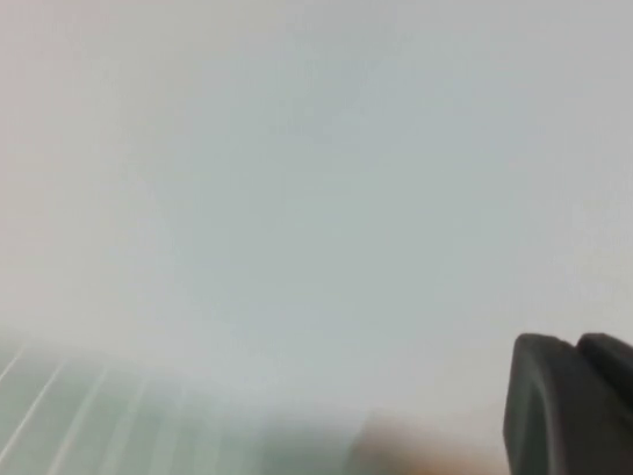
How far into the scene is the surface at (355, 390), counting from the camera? 693 mm.
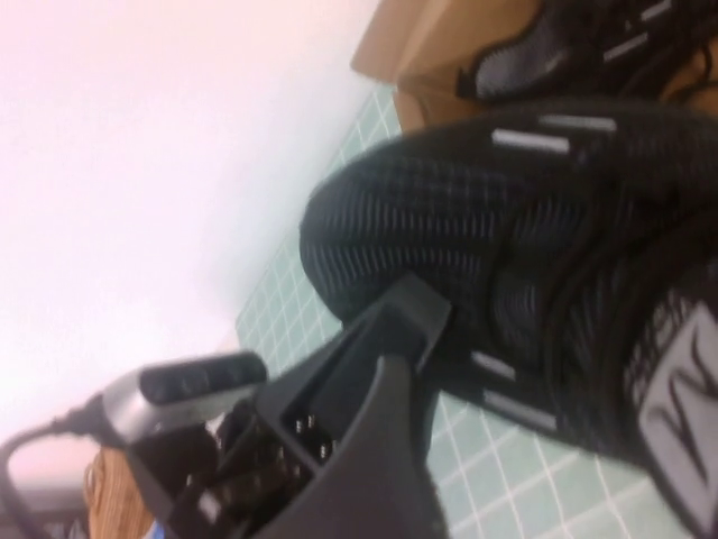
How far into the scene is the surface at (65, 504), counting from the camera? 1850 mm.
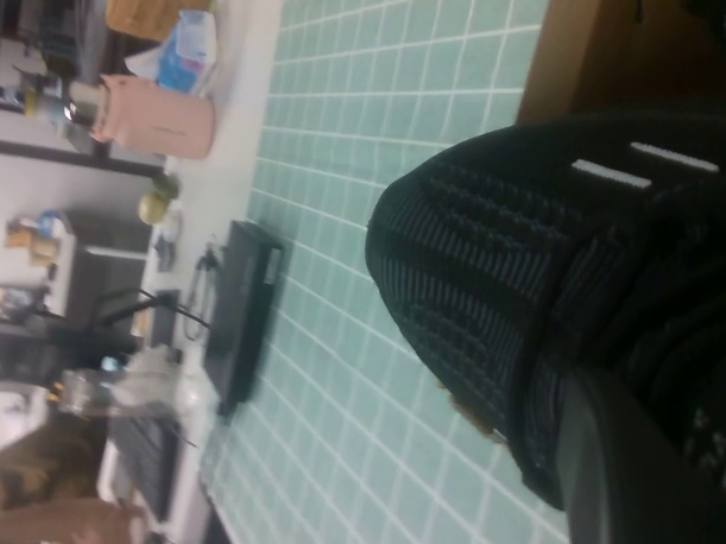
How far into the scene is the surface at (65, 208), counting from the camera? 4407 mm.
